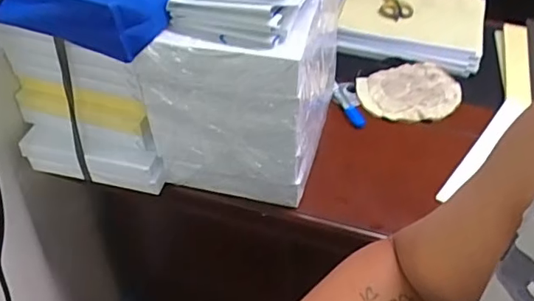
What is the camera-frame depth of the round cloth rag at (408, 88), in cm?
96.1
